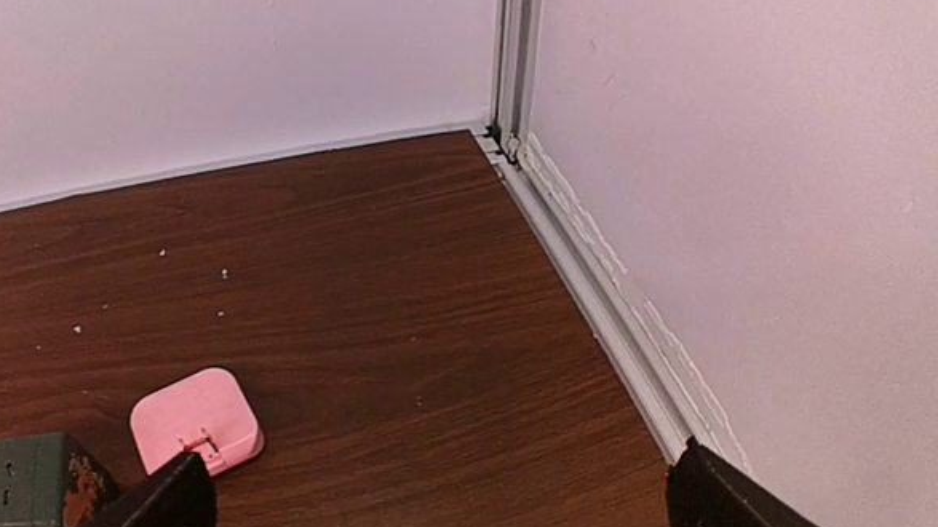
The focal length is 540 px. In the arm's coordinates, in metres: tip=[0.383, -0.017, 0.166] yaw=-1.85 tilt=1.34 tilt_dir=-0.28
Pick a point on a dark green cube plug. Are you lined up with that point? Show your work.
Dark green cube plug: at (37, 484)
Going straight down, the gripper lands: below the image
Error right in the image ~ -0.175 m
Error up in the image ~ 0.019 m
Image right, in the arm's axes = (cos(yaw), sin(yaw)) = (cos(-1.85), sin(-1.85)) = (-0.276, -0.961)
Image up, in the arm's axes = (-sin(yaw), cos(yaw)) = (0.961, -0.276)
Move = error right * image right + error up * image up = -0.175 * (-0.276, -0.961) + 0.019 * (0.961, -0.276) = (0.067, 0.163) m
Goal = tip + move = (0.383, -0.017) + (0.067, 0.163) = (0.450, 0.146) m
Distance to move = sqrt(0.067**2 + 0.163**2) = 0.176 m
Lined up (within 0.02 m)? 0.176 >= 0.02, so no
